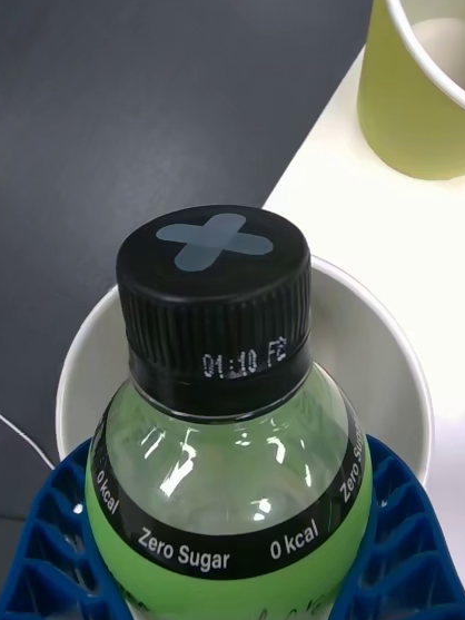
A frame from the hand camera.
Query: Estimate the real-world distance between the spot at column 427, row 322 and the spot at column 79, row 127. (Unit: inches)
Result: roughly 36.7 in
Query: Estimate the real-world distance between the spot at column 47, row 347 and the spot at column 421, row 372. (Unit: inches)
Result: roughly 40.9 in
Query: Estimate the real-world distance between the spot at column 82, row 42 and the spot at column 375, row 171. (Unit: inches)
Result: roughly 36.6 in
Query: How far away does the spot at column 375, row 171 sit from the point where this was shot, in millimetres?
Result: roughly 435 mm
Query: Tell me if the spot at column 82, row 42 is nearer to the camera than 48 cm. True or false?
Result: false
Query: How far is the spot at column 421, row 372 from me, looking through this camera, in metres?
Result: roughly 0.225 m
